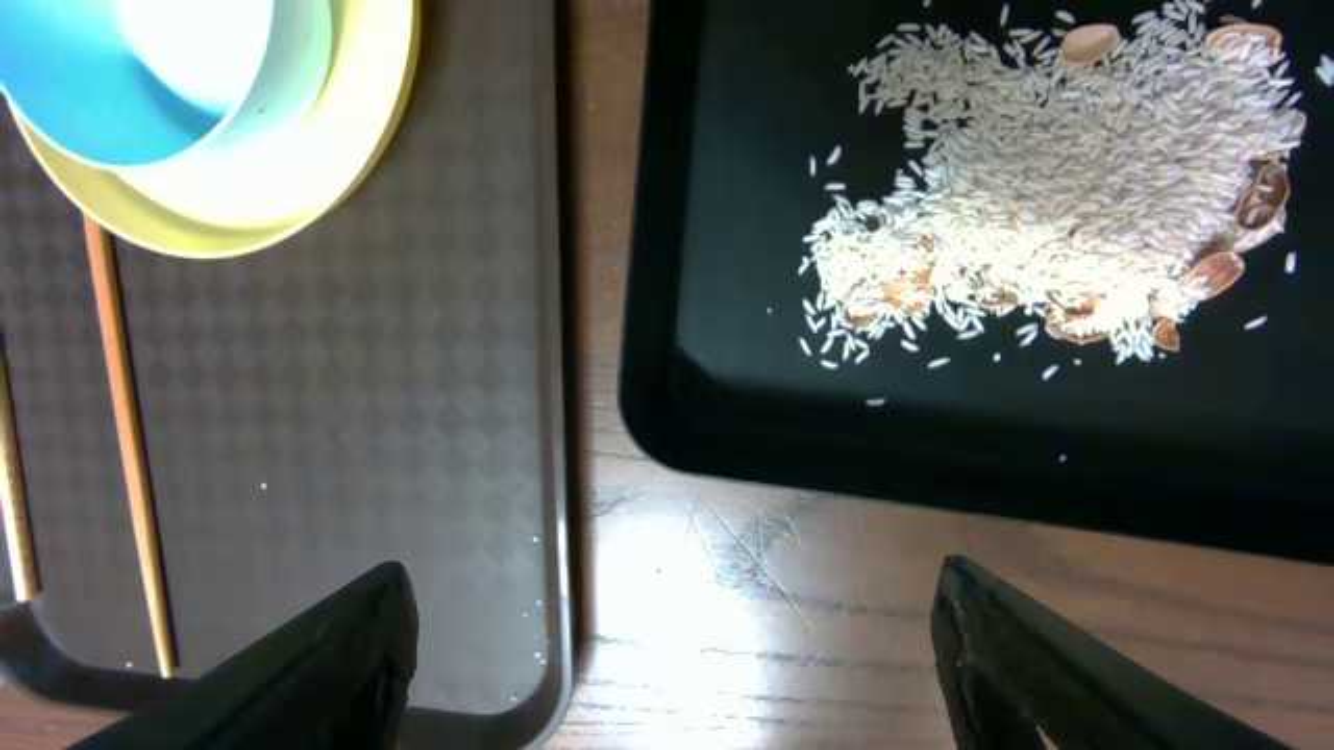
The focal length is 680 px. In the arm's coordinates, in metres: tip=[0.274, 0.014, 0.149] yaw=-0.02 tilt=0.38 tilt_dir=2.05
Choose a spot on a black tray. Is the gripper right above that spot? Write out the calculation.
Black tray: pixel (1164, 448)
Where the gripper would land: (742, 425)
Error right in the image ≈ 0.140 m
Error up in the image ≈ -0.003 m
Image right, in the arm's axes = (cos(yaw), sin(yaw)) = (cos(-0.02), sin(-0.02)) = (1.000, -0.020)
Image up, in the arm's axes = (-sin(yaw), cos(yaw)) = (0.020, 1.000)
Move = error right × image right + error up × image up = 0.140 × (1.000, -0.020) + (-0.003) × (0.020, 1.000) = (0.140, -0.006) m
New position = tip + move = (0.274, 0.014) + (0.140, -0.006) = (0.414, 0.008) m
Length of the move = √(0.140² + (-0.006)²) = 0.140 m
Lined up (within 0.02 m)? 0.140 ≥ 0.02, so no
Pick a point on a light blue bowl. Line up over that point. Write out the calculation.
Light blue bowl: pixel (80, 84)
Where the gripper would land: (742, 425)
Error right in the image ≈ -0.249 m
Error up in the image ≈ 0.125 m
Image right, in the arm's axes = (cos(yaw), sin(yaw)) = (cos(-0.02), sin(-0.02)) = (1.000, -0.020)
Image up, in the arm's axes = (-sin(yaw), cos(yaw)) = (0.020, 1.000)
Move = error right × image right + error up × image up = -0.249 × (1.000, -0.020) + 0.125 × (0.020, 1.000) = (-0.246, 0.130) m
New position = tip + move = (0.274, 0.014) + (-0.246, 0.130) = (0.028, 0.144) m
Length of the move = √((-0.246)² + 0.130²) = 0.278 m
Lined up before the move (within 0.02 m)? 0.278 ≥ 0.02, so no
